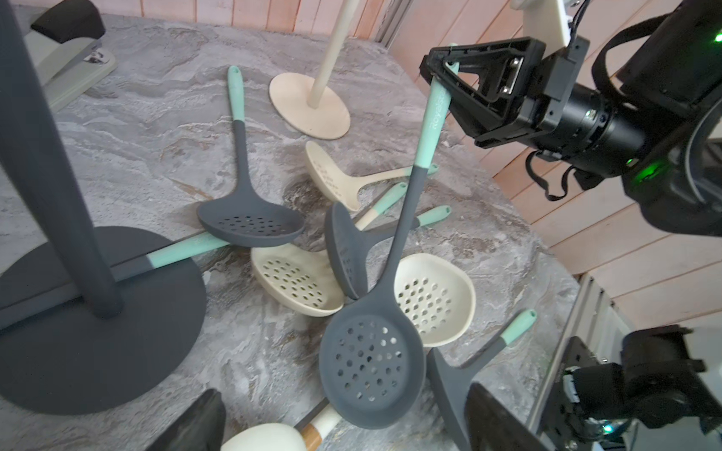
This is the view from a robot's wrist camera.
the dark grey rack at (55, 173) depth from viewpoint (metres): 0.105
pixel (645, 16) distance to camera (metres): 0.506
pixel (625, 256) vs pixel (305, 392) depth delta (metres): 0.352
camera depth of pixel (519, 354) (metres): 0.419
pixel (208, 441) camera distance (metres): 0.074
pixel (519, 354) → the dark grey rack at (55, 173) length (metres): 0.505
